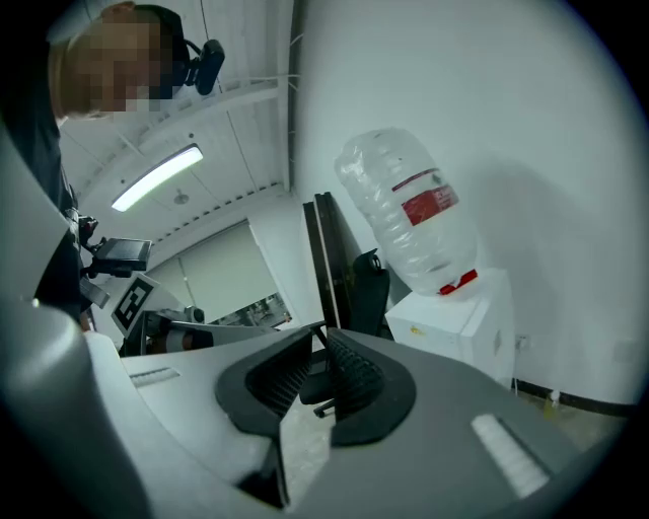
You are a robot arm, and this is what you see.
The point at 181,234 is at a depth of 217 cm.
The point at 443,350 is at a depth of 26 cm.
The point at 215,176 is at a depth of 173 cm.
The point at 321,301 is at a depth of 138 cm.
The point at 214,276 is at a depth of 243 cm.
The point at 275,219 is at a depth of 258 cm.
